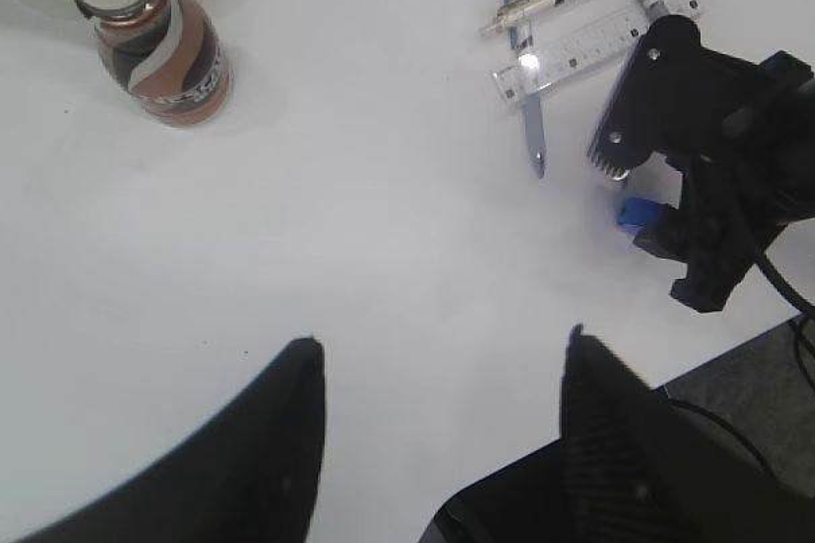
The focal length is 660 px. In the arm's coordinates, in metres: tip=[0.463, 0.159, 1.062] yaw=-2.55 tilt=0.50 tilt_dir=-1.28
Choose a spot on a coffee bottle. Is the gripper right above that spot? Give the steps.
Coffee bottle: at (142, 23)
Going straight down, the gripper lands at: (360, 307)
Error right in the image ≈ -0.102 m
Error up in the image ≈ 0.125 m
Image right, in the arm's axes = (cos(yaw), sin(yaw)) = (cos(-2.55), sin(-2.55)) = (-0.830, -0.558)
Image up, in the arm's axes = (-sin(yaw), cos(yaw)) = (0.558, -0.830)
Move = error right · image right + error up · image up = -0.102 · (-0.830, -0.558) + 0.125 · (0.558, -0.830) = (0.154, -0.047) m
Target = tip + move = (0.463, 0.159) + (0.154, -0.047) = (0.617, 0.112) m
Distance to move = √(0.154² + (-0.047)²) = 0.161 m
Lined up (within 0.02 m)? 0.161 ≥ 0.02, so no
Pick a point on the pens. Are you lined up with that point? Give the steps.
Pens: at (535, 135)
Going straight down, the gripper lands at: (360, 307)
Error right in the image ≈ 0.111 m
Error up in the image ≈ 0.113 m
Image right, in the arm's axes = (cos(yaw), sin(yaw)) = (cos(-2.55), sin(-2.55)) = (-0.830, -0.558)
Image up, in the arm's axes = (-sin(yaw), cos(yaw)) = (0.558, -0.830)
Move = error right · image right + error up · image up = 0.111 · (-0.830, -0.558) + 0.113 · (0.558, -0.830) = (-0.029, -0.156) m
Target = tip + move = (0.463, 0.159) + (-0.029, -0.156) = (0.434, 0.003) m
Distance to move = √((-0.029)² + (-0.156)²) = 0.159 m
Lined up (within 0.02 m)? 0.159 ≥ 0.02, so no
